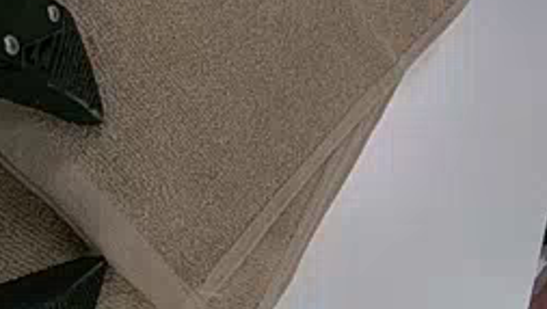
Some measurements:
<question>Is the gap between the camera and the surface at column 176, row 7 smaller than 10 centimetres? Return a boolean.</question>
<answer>false</answer>
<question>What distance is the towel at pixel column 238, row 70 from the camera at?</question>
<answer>23.8 centimetres</answer>
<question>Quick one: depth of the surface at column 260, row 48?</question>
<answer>24.6 centimetres</answer>
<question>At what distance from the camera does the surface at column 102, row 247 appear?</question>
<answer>19.1 centimetres</answer>
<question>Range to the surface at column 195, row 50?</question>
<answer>22.5 centimetres</answer>
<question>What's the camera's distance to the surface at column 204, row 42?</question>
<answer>22.9 centimetres</answer>
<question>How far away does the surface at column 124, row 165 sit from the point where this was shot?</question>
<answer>20.0 centimetres</answer>
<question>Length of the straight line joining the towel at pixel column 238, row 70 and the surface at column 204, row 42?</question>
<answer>2.2 centimetres</answer>
